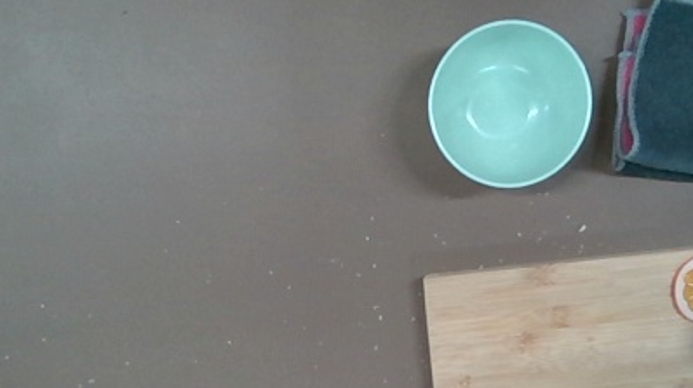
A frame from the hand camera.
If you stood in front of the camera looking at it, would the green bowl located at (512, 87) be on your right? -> No.
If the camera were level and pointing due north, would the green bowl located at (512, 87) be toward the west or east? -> East.
